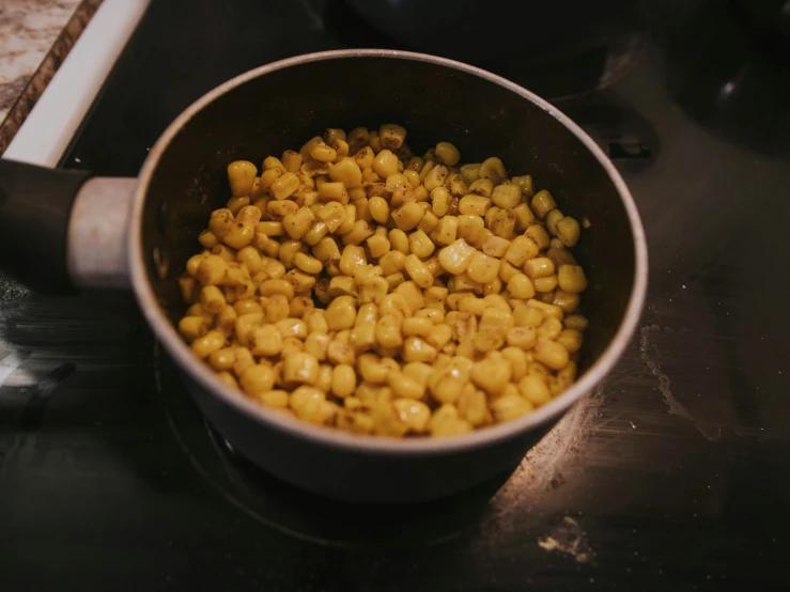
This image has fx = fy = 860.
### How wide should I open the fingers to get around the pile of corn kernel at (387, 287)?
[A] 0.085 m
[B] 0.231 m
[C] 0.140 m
[C] 0.140 m

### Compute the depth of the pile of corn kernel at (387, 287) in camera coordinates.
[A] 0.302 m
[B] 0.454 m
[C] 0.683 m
[A] 0.302 m

